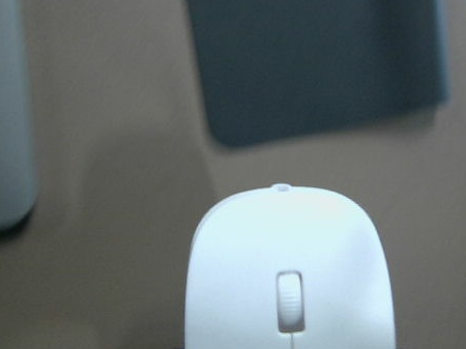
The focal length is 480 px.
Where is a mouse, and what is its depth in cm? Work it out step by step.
Pixel: (285, 279)
Edges: (187, 271), (388, 271)
Size in pixels = 388 - 187 = 201 px
Actual size ≈ 5.4 cm
Distance from the camera = focal length · actual size / size in pixels = 480 · 5.4 / 201 = 12.9 cm
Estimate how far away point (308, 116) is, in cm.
23.2
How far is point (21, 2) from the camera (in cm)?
20.6
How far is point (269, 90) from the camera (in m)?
0.229
